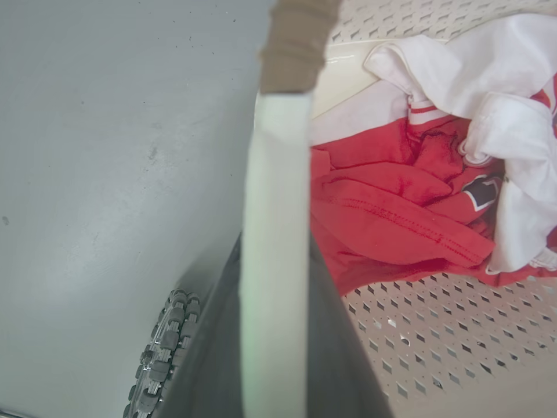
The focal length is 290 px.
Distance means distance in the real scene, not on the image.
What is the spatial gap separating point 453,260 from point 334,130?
0.443 ft

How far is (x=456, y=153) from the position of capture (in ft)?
0.692

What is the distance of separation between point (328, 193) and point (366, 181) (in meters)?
0.031

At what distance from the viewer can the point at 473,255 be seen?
0.669ft

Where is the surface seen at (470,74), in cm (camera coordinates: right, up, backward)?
(13.8, 9.7, -19.6)

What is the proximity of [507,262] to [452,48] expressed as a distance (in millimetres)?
164

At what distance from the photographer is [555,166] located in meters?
0.177

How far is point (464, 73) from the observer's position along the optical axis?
0.654 ft

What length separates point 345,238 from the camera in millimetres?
216

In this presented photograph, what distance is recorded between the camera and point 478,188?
0.204 metres

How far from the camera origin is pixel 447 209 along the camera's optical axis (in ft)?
0.683

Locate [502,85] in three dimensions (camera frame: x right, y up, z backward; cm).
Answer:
(15.5, 8.6, -18.6)

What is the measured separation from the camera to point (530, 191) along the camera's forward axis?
18.7 centimetres

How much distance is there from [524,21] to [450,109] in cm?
7.1

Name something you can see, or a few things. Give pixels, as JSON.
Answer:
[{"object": "white side handle", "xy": [275, 191]}]
